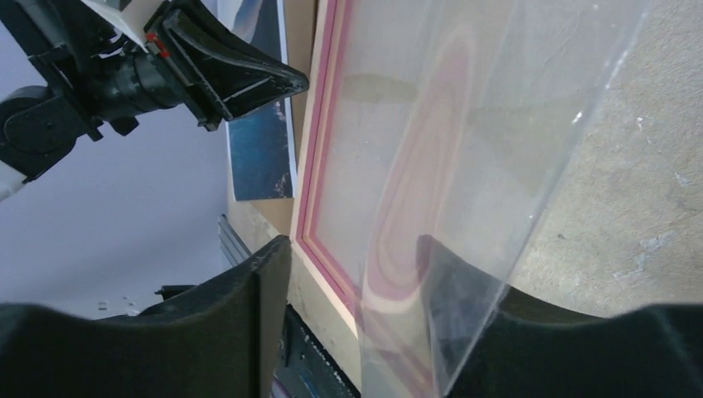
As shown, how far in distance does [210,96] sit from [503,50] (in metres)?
0.248

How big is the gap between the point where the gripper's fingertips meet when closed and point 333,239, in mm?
221

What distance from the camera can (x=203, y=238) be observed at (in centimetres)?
77.3

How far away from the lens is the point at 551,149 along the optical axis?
0.176 m

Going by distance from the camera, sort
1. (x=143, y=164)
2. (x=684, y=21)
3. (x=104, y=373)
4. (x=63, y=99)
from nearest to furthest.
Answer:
(x=104, y=373), (x=684, y=21), (x=63, y=99), (x=143, y=164)

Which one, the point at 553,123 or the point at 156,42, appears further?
the point at 156,42

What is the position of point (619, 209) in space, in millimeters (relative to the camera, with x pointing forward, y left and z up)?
(154, -113, -2)

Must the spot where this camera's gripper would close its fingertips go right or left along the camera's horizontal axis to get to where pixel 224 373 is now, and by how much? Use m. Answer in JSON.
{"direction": "left", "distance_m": 0.026}

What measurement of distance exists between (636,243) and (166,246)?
782mm

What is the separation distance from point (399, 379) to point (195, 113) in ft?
0.959

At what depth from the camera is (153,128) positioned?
26.01 inches

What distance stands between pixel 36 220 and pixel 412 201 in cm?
68.2

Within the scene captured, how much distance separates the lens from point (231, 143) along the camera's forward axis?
2.078ft

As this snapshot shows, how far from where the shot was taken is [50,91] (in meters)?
0.314

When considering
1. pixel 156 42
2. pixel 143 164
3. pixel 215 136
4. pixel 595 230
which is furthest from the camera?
pixel 215 136

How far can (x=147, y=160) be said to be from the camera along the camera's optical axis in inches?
26.46

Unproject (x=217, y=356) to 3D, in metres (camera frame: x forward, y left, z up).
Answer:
(0.070, 0.027, -0.030)

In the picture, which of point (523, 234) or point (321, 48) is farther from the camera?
point (321, 48)

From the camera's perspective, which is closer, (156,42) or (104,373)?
(104,373)

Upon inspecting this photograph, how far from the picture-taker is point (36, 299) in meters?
0.642

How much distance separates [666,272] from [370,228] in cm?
20.4

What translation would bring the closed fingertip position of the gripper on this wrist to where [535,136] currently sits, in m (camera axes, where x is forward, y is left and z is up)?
(0.032, -0.092, 0.050)

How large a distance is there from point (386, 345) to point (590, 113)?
22.8cm

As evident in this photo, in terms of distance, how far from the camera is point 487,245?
0.213 m

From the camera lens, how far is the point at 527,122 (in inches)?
7.27

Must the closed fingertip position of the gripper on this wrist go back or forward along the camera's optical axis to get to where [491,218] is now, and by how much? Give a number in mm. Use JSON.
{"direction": "forward", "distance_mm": 60}

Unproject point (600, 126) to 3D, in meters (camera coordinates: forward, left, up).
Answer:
(0.157, -0.106, 0.035)
